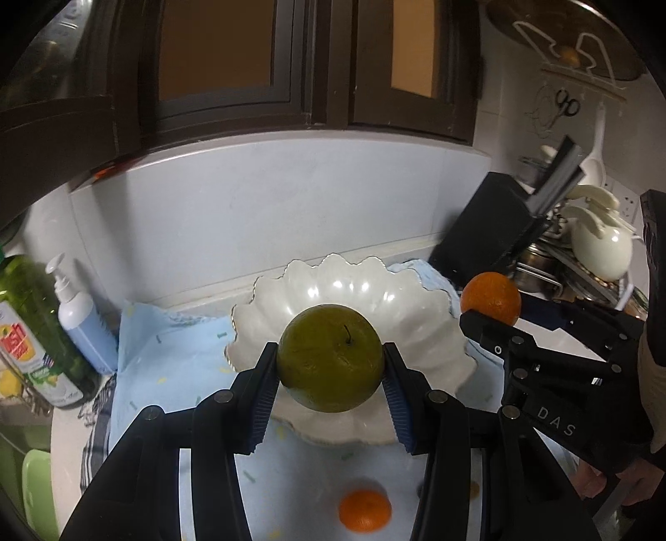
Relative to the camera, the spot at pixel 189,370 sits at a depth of 11.2 inches.
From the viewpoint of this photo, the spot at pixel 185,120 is 11.8 inches away.
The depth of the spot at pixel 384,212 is 16.2 inches.
